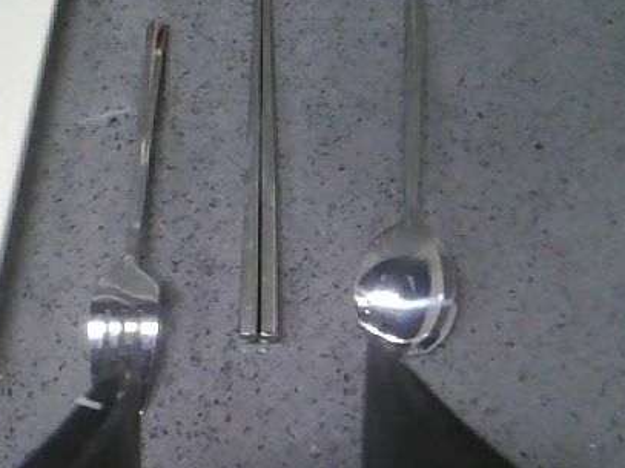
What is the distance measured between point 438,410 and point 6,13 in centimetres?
31.3

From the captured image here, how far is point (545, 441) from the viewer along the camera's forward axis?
0.26m

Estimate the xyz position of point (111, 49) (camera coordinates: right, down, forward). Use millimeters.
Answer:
(-91, -83, 335)

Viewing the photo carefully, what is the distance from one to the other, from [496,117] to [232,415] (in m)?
0.17

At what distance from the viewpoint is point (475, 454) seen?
0.09 meters

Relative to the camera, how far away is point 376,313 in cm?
27.5

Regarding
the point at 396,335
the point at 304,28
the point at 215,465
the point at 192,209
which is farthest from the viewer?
the point at 304,28

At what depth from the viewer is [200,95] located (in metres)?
0.33

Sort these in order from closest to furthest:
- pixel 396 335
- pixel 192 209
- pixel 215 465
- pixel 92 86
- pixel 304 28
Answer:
pixel 215 465, pixel 396 335, pixel 192 209, pixel 92 86, pixel 304 28

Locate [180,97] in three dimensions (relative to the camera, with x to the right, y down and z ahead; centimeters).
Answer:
(-5.7, -5.9, 32.3)

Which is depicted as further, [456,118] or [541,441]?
[456,118]

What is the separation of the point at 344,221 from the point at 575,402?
0.10 m

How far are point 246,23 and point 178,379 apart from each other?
6.87 inches

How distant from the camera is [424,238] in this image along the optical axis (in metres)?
0.29

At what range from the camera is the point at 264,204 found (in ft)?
0.97

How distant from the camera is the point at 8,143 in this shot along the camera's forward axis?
0.989 ft

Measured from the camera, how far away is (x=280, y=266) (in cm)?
28.5

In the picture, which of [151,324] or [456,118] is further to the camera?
[456,118]

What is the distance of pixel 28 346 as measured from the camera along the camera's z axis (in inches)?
10.23

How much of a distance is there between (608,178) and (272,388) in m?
0.16

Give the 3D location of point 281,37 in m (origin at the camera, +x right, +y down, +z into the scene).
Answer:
(-0.014, -0.090, 0.346)

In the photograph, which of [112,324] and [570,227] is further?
[570,227]

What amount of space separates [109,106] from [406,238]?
137mm
